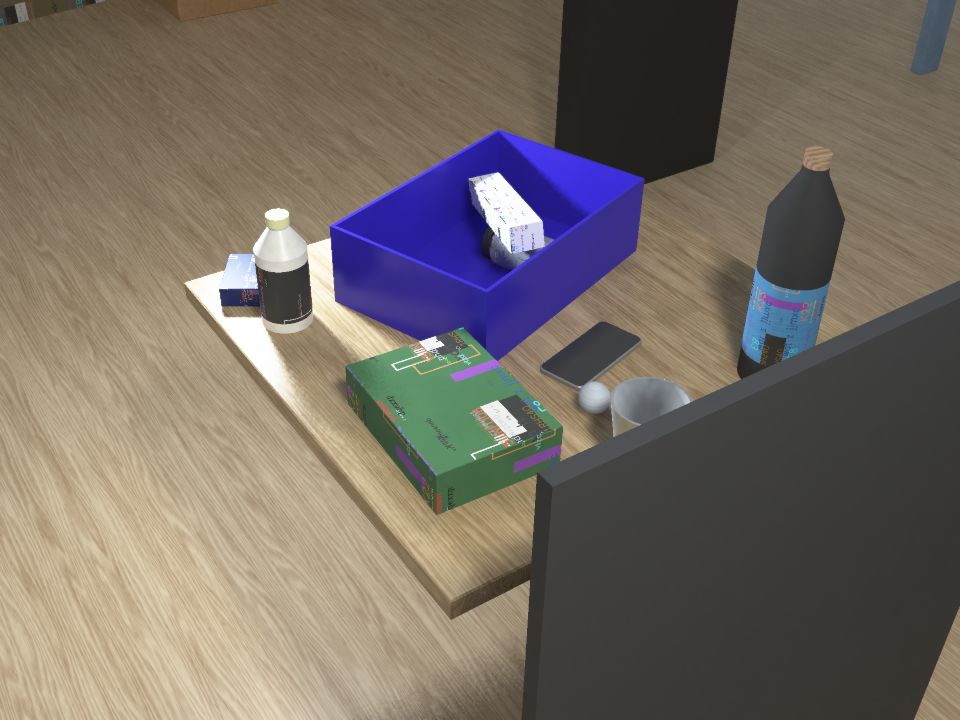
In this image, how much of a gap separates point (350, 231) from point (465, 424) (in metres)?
0.393

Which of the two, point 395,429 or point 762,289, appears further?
point 762,289

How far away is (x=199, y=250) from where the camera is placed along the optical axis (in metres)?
3.033

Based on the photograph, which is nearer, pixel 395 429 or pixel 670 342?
pixel 395 429

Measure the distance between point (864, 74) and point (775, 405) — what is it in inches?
137.81

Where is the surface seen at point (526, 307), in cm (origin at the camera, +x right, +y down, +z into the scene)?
(6.1, -6.8, 146.1)

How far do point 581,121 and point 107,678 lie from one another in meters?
1.920

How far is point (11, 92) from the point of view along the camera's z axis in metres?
3.847

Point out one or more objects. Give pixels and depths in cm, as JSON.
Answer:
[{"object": "ball", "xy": [594, 397], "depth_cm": 134.2}]

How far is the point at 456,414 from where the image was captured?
126.9 centimetres

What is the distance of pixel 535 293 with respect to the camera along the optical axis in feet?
4.812

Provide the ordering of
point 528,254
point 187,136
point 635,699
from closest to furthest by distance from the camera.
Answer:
point 635,699, point 528,254, point 187,136

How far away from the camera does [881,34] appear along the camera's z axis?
4428 mm

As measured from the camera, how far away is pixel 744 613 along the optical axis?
115.5 cm

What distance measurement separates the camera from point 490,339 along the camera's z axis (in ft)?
4.639

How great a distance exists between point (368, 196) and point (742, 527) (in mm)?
2397

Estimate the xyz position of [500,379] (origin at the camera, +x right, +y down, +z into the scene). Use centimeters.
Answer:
(2.4, 2.3, 132.3)

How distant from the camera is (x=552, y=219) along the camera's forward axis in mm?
1745
